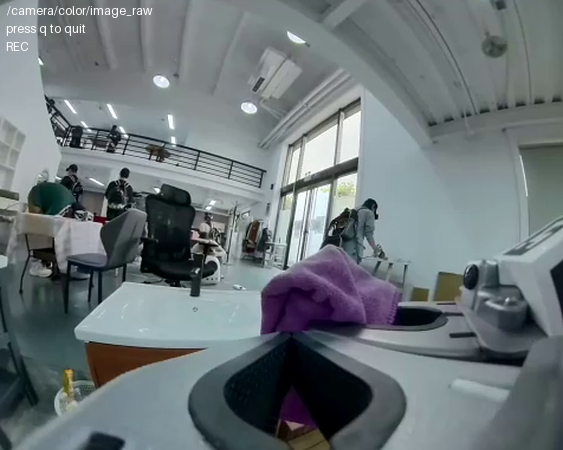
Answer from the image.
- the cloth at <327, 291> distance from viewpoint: 0.10 m
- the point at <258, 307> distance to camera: 0.66 m
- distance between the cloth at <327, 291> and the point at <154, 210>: 1.82 m
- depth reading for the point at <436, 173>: 1.84 m
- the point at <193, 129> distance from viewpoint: 5.20 m
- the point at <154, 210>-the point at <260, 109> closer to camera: the point at <154, 210>
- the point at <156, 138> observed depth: 4.86 m
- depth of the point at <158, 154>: 5.02 m
